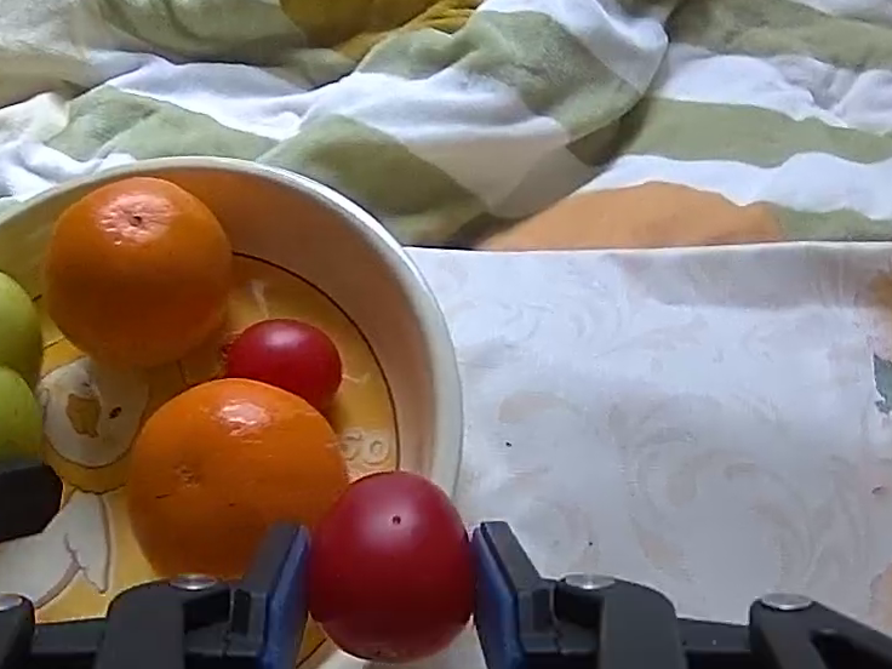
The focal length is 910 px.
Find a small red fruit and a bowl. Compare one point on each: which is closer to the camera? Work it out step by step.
Small red fruit: pixel (388, 587), depth ~ 12.4 cm
Bowl: pixel (281, 219), depth ~ 28.2 cm
Comparison: 12.4 < 28.2
Answer: small red fruit
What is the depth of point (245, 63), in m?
0.66
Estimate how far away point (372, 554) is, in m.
0.13
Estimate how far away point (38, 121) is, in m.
0.65
